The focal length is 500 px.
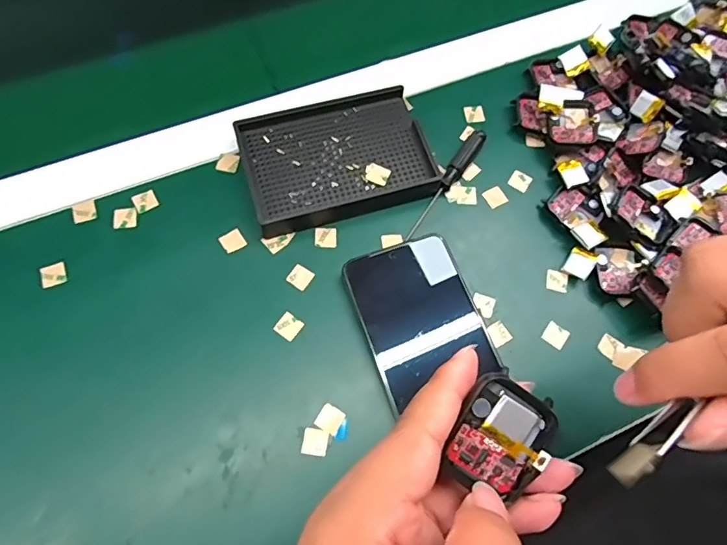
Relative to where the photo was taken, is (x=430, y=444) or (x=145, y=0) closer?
(x=430, y=444)

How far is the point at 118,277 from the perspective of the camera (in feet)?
1.140

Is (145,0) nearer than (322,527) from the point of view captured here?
No

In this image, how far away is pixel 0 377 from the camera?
319 mm

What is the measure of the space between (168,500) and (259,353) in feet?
0.333

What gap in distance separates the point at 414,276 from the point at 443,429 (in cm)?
17.8

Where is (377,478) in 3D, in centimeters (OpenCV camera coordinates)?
(0.5, 6.7, 16.1)

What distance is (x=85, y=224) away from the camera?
35.8 centimetres

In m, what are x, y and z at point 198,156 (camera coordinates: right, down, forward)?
(-0.129, -0.091, 0.386)

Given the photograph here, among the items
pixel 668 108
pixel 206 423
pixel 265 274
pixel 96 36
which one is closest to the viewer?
pixel 206 423

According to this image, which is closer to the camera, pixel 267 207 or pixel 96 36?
pixel 267 207

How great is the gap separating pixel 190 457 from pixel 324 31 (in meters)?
0.390

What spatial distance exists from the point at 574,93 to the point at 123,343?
393 mm

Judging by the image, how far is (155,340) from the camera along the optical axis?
0.334 meters

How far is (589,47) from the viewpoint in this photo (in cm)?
42.2

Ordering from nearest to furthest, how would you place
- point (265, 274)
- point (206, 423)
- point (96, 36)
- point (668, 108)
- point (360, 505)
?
1. point (360, 505)
2. point (206, 423)
3. point (265, 274)
4. point (668, 108)
5. point (96, 36)

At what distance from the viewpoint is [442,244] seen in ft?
1.156

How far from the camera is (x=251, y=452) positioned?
31.1 cm

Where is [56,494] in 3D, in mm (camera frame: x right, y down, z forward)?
(-182, 132, 294)

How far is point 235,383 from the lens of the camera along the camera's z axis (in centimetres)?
32.4

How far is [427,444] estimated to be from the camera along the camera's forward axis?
171 mm

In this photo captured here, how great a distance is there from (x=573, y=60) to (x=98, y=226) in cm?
40.3
